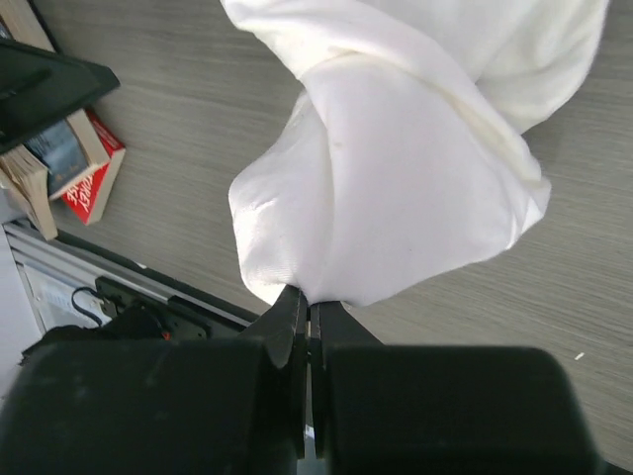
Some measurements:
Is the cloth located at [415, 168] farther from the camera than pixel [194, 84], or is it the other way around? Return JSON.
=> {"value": "pixel [194, 84]"}
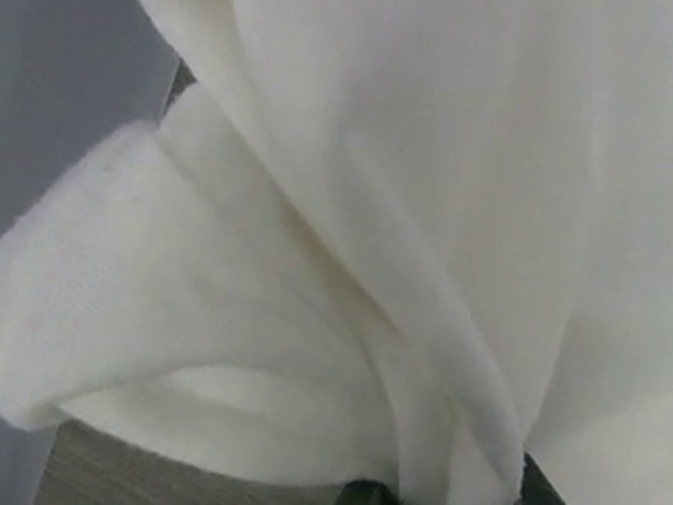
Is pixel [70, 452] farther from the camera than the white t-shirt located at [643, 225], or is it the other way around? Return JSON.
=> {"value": "pixel [70, 452]"}
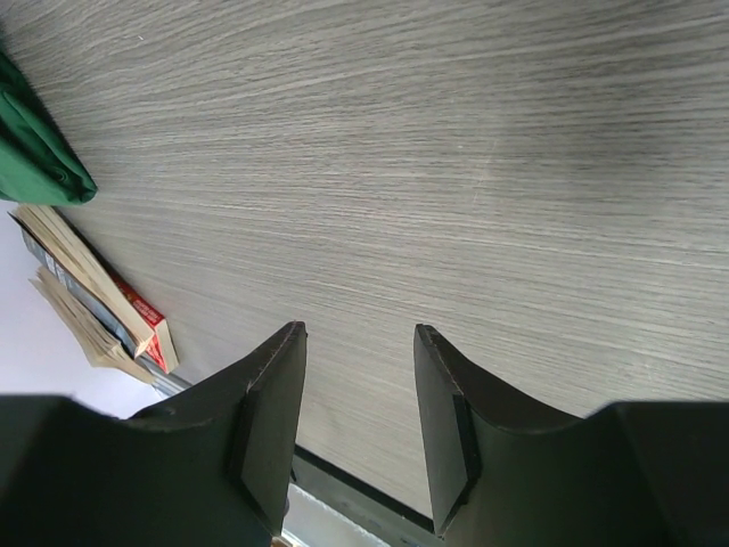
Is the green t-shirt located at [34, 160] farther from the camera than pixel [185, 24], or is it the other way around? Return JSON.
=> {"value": "green t-shirt located at [34, 160]"}
